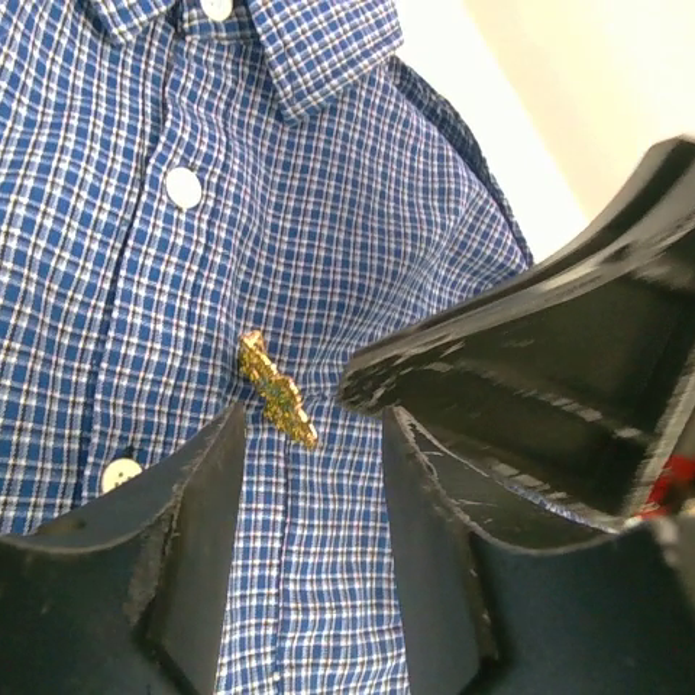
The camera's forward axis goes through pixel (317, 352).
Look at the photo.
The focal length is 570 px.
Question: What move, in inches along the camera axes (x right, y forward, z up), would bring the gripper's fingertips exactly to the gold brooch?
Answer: (-0.3, 1.4, -0.1)

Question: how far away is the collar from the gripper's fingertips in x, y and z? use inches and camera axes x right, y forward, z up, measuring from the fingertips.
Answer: (0.1, 2.5, 5.3)

